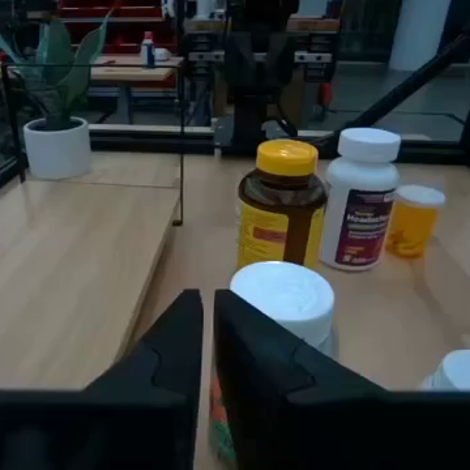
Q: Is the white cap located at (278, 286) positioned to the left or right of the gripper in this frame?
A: Right
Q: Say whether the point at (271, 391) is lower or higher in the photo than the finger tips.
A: Lower
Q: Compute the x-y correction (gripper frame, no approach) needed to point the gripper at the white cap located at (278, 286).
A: 0.039 m to the right, then 0.036 m down
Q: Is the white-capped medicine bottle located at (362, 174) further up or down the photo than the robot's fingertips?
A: Up
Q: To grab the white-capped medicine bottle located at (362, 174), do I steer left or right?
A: Right
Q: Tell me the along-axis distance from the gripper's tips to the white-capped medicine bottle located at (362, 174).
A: 0.279 m
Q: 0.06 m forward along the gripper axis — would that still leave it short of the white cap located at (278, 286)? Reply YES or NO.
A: YES
